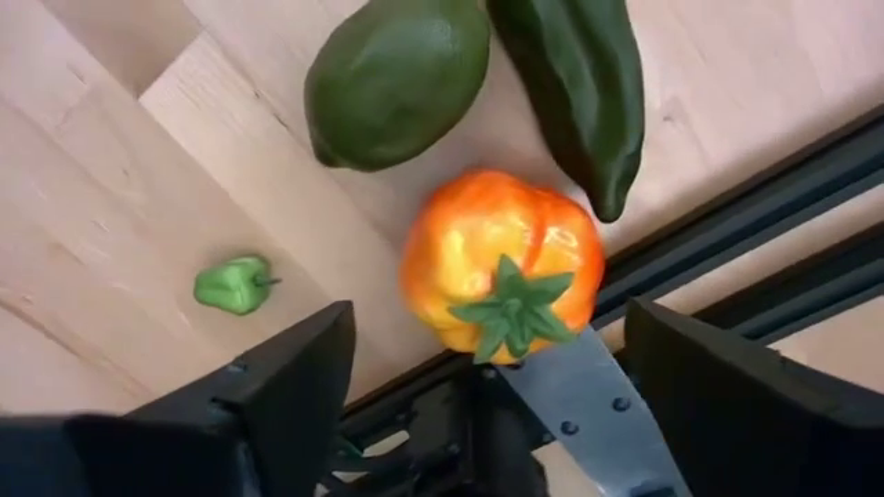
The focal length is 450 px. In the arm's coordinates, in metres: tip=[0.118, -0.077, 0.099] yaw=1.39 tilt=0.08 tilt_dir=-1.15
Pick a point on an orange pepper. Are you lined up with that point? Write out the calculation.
Orange pepper: pixel (503, 262)
Where the gripper would land: (481, 242)
Offset right in the image ≈ 0.007 m
Offset up in the image ≈ -0.007 m
Image right, in the arm's axes = (cos(yaw), sin(yaw)) = (cos(1.39), sin(1.39)) = (0.180, 0.984)
Image up, in the arm's axes = (-sin(yaw), cos(yaw)) = (-0.984, 0.180)
Move = offset right × image right + offset up × image up = 0.007 × (0.180, 0.984) + (-0.007) × (-0.984, 0.180) = (0.008, 0.006) m
Goal = tip + move = (0.118, -0.077) + (0.008, 0.006) = (0.126, -0.071) m
Length of the move = √(0.008² + 0.006²) = 0.010 m
Lined up (within 0.02 m)? 0.010 < 0.02, so yes
